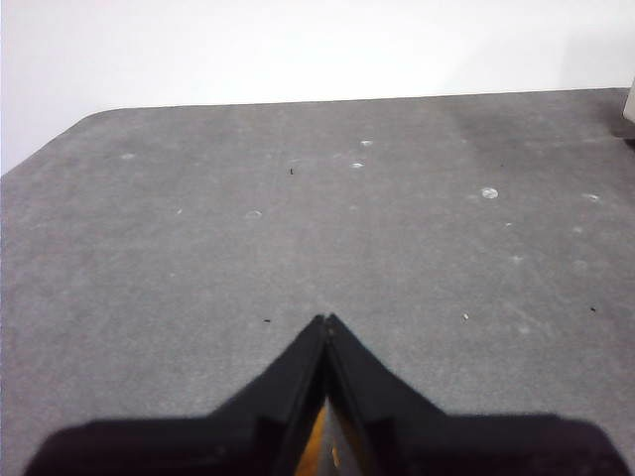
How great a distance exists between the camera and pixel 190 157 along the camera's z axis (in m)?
0.560

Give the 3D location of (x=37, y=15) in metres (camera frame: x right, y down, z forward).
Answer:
(-0.425, -0.330, 0.663)

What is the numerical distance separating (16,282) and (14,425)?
14.9 cm

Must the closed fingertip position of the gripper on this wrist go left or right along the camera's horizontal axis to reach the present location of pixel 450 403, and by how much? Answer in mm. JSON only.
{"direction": "right", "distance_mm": 68}

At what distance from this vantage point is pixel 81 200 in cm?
47.1

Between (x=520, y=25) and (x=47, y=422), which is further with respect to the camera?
(x=520, y=25)

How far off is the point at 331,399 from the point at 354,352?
0.016 m

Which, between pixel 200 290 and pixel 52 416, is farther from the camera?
pixel 200 290

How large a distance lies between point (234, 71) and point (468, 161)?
405 mm

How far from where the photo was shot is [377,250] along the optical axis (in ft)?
1.224

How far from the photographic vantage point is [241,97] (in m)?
0.735

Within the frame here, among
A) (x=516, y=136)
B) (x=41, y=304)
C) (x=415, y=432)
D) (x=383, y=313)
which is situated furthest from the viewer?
(x=516, y=136)

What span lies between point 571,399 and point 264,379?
8.67 inches

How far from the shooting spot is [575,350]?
27.5cm

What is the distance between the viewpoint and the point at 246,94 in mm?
733

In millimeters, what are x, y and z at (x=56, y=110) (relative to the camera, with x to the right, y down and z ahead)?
(-439, -209, 739)

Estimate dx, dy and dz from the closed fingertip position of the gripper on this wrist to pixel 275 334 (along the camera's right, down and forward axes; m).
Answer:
(-0.034, 0.034, 0.174)

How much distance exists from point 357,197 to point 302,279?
0.140 metres

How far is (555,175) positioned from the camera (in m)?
0.473

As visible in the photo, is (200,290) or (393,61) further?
(393,61)

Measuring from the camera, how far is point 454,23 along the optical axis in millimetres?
683

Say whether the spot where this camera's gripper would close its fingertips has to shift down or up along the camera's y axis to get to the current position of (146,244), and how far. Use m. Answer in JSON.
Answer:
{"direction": "up", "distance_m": 0.025}

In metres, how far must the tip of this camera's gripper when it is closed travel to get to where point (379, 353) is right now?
0.165

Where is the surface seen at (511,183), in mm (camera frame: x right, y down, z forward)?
(191, -56, 462)

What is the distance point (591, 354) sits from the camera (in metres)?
0.271

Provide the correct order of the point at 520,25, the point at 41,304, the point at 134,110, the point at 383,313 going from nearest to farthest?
the point at 383,313 < the point at 41,304 < the point at 520,25 < the point at 134,110

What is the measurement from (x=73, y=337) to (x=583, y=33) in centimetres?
78.8
